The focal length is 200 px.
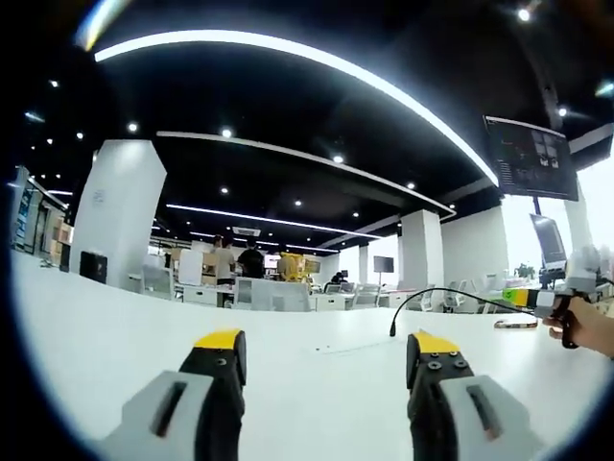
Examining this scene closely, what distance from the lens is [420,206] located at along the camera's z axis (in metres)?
4.41

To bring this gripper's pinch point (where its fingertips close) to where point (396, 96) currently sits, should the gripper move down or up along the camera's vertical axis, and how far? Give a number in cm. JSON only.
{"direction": "up", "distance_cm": 136.3}

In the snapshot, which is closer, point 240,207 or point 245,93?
point 245,93

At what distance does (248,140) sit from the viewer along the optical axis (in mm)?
2385

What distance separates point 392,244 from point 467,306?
3.20 m

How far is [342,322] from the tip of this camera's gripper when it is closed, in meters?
0.70

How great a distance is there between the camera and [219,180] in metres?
3.75

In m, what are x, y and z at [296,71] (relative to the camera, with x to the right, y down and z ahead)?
(-0.279, -1.805, 1.657)

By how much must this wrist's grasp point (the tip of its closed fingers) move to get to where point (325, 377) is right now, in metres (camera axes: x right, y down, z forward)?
(0.008, 0.174, 0.140)

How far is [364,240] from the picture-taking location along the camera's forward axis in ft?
20.46

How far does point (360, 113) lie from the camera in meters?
2.25

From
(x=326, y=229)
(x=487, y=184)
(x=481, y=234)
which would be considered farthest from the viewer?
(x=326, y=229)

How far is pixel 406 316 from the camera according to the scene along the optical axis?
2.709 ft

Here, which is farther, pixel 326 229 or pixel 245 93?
pixel 326 229

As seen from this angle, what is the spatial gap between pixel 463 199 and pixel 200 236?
24.257 feet

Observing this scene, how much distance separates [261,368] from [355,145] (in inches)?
123.12

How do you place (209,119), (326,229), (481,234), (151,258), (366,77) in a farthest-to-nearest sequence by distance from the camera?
(326,229)
(481,234)
(209,119)
(151,258)
(366,77)

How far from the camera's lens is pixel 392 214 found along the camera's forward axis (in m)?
5.29

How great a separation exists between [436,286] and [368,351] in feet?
13.99

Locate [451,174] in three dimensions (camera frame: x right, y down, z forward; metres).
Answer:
(2.488, -1.197, 3.190)

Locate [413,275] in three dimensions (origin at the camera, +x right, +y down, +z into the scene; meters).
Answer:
(2.025, 0.863, 4.141)

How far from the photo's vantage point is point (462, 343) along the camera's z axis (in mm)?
345

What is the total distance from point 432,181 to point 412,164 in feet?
2.37

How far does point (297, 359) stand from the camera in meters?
0.34

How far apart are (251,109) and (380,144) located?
6.394ft

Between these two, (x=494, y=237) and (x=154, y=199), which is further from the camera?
(x=494, y=237)

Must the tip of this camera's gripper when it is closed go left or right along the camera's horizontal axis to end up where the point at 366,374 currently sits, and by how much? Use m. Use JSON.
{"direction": "right", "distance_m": 0.077}
